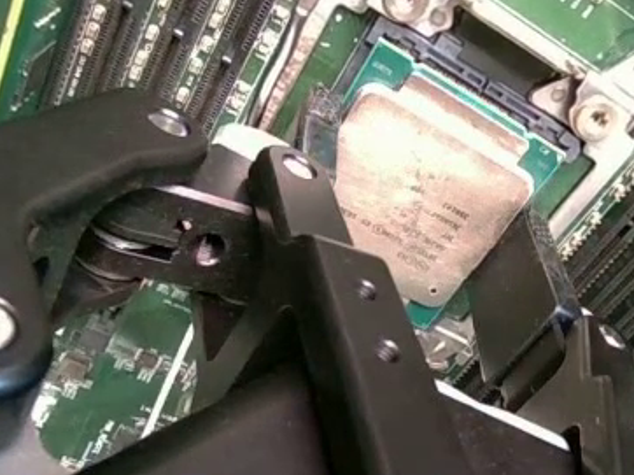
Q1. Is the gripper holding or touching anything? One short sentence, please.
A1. Its fingers are on either side of the processor and seem to be gripping it or about to.

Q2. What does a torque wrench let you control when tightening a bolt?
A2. How tightly it's turned

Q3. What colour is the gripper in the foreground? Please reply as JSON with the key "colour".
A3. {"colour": "black"}

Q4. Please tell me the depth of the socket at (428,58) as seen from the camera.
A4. The camera is 142 millimeters from the socket at (428,58).

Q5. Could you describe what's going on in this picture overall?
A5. A black mechanical gripper is seen close up, reaching over a green circuit board. Near it is a computer processor with a metal lid, and rows of long dark slots run along the board. Metal screws and small electronic components are visible too.

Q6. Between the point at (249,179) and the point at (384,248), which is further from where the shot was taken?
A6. The farther one is the point at (384,248).

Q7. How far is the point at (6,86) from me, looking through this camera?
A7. Around 124 millimeters.

